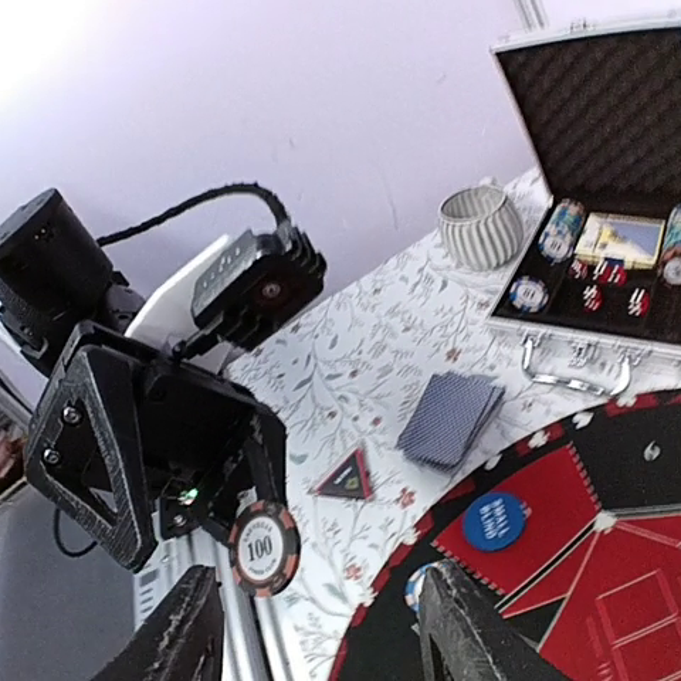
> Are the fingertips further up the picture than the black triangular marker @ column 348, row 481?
nope
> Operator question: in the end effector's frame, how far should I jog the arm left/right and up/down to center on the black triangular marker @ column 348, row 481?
1.2in right; 8.5in down
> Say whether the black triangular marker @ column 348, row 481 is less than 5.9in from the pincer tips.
nope
